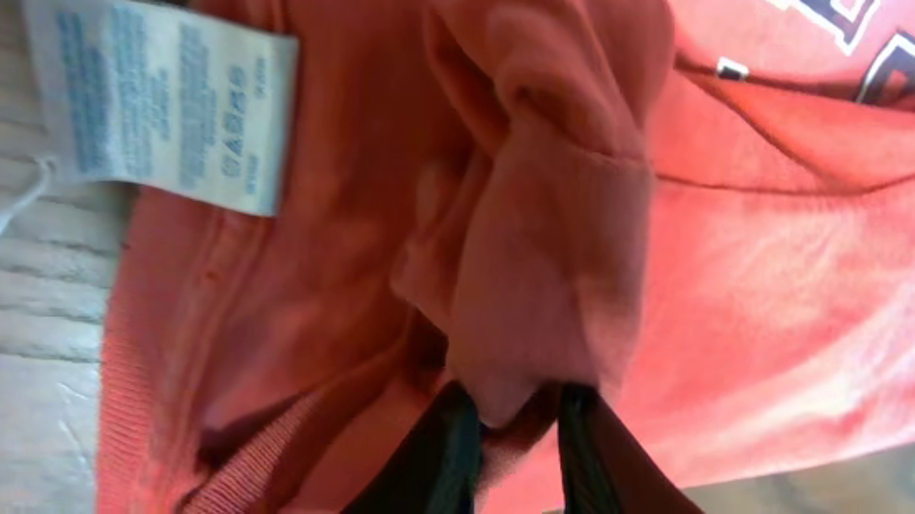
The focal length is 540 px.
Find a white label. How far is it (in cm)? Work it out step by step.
Location: (159, 101)
Endpoints: (135, 183), (168, 5)
Size in the image = sqrt((168 - 135)**2 + (183 - 5)**2) = 181 px
Actual size ~ 3.2 cm
Depth = focal length * actual size / size in the image = 540 * 3.2 / 181 = 9.5 cm
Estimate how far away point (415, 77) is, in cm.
10.9
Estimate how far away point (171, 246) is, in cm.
10.1
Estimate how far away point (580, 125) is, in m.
0.090
